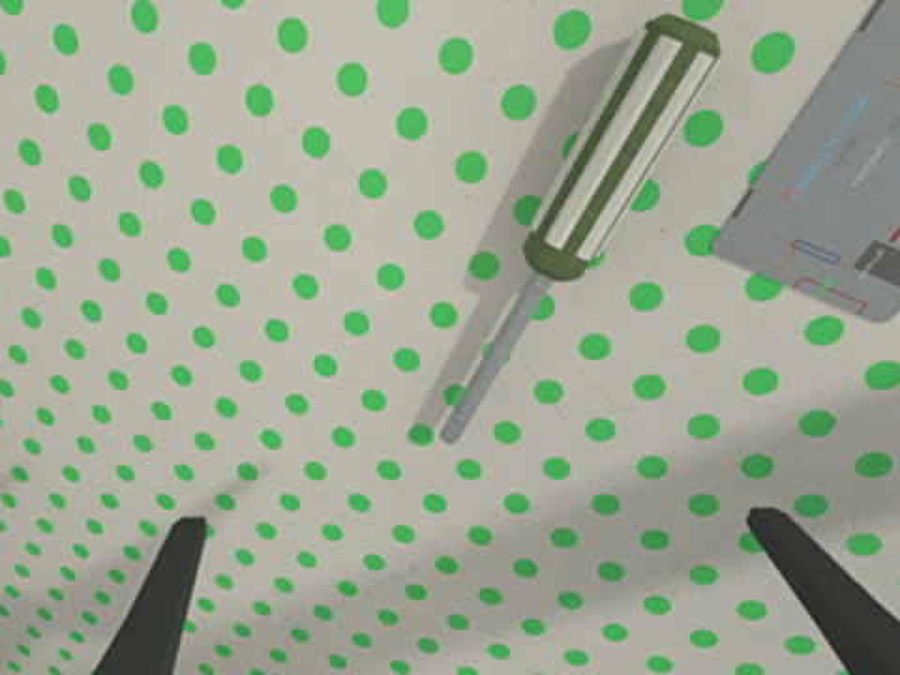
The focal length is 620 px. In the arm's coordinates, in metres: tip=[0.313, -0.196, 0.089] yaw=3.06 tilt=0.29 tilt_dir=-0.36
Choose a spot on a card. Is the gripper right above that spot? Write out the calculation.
Card: pixel (865, 169)
Where the gripper would land: (515, 268)
Error right in the image ≈ 0.087 m
Error up in the image ≈ 0.035 m
Image right, in the arm's axes = (cos(yaw), sin(yaw)) = (cos(3.06), sin(3.06)) = (-0.997, 0.082)
Image up, in the arm's axes = (-sin(yaw), cos(yaw)) = (-0.082, -0.997)
Move = error right · image right + error up · image up = 0.087 · (-0.997, 0.082) + 0.035 · (-0.082, -0.997) = (-0.090, -0.028) m
Target = tip + move = (0.313, -0.196) + (-0.090, -0.028) = (0.223, -0.224) m
Length of the move = √((-0.090)² + (-0.028)²) = 0.094 m
Lined up (within 0.02 m)? 0.094 ≥ 0.02, so no
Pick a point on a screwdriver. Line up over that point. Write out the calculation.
Screwdriver: pixel (602, 177)
Where the gripper would land: (515, 268)
Error right in the image ≈ 0.020 m
Error up in the image ≈ 0.034 m
Image right, in the arm's axes = (cos(yaw), sin(yaw)) = (cos(3.06), sin(3.06)) = (-0.997, 0.082)
Image up, in the arm's axes = (-sin(yaw), cos(yaw)) = (-0.082, -0.997)
Move = error right · image right + error up · image up = 0.020 · (-0.997, 0.082) + 0.034 · (-0.082, -0.997) = (-0.023, -0.032) m
Target = tip + move = (0.313, -0.196) + (-0.023, -0.032) = (0.290, -0.228) m
Length of the move = √((-0.023)² + (-0.032)²) = 0.039 m
Lined up already (within 0.02 m)? 0.039 ≥ 0.02, so no
